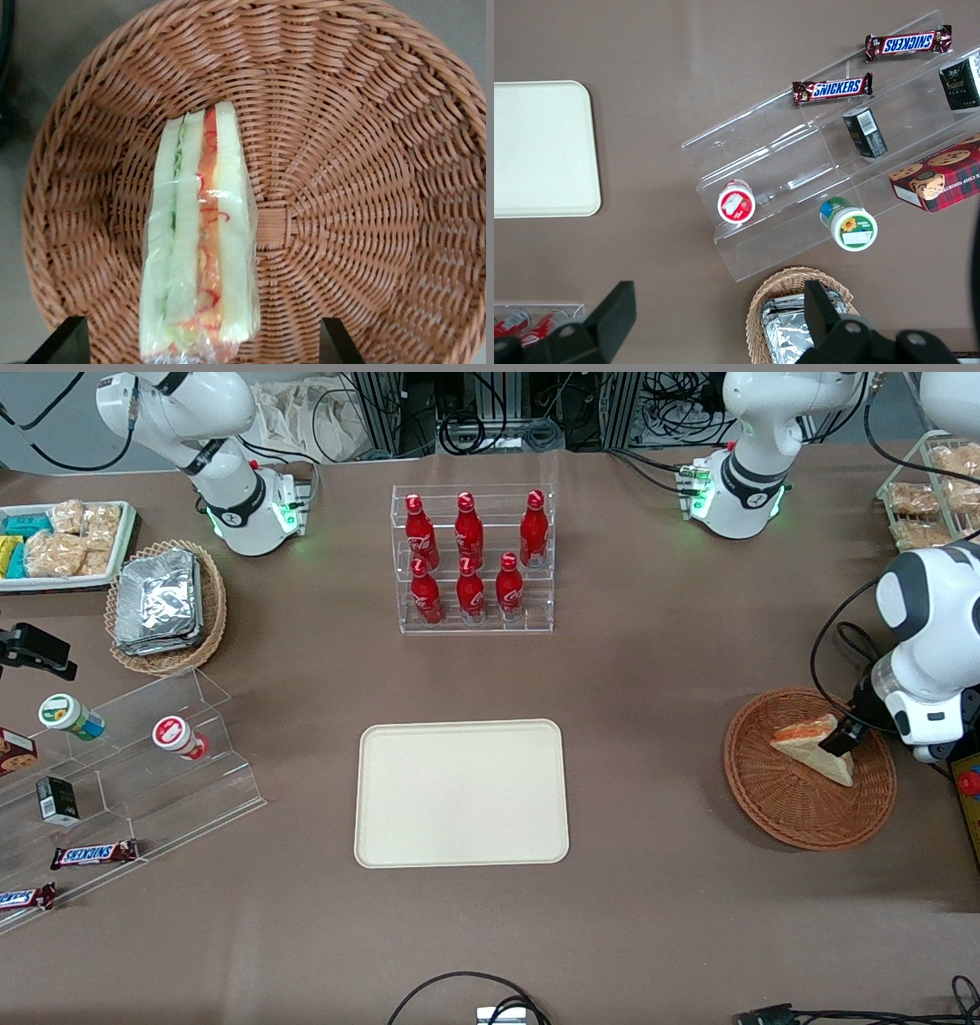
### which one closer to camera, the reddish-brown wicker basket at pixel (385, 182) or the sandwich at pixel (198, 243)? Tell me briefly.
The sandwich, I think.

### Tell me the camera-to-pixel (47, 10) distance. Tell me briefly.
Estimated at 26.8 centimeters.

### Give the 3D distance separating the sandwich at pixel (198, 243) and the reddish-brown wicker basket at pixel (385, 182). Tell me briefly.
Close to 14.5 centimeters.

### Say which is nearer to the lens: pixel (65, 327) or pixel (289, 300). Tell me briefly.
Pixel (65, 327) sits closer.

